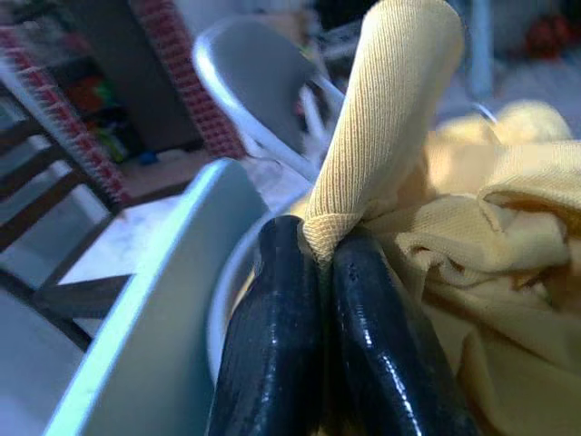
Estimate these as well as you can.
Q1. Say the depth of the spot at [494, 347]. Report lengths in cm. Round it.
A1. 10 cm

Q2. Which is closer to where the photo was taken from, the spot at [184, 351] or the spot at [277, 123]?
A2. the spot at [184, 351]

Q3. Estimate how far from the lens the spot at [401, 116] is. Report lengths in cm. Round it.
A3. 9 cm

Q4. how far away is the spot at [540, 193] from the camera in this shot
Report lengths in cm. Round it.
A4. 10 cm

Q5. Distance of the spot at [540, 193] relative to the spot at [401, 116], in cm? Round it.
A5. 5 cm

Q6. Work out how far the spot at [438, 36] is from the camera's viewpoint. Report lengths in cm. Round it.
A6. 9 cm

